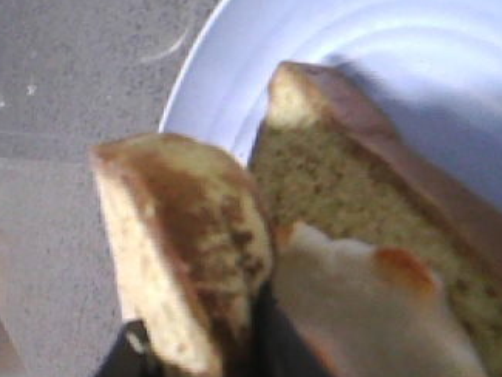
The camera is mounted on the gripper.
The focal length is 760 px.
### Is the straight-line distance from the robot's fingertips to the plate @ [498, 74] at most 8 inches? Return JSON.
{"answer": true}

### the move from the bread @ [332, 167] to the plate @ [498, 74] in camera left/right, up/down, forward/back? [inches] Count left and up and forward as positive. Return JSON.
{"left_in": -1.2, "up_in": 0.7, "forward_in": -0.7}

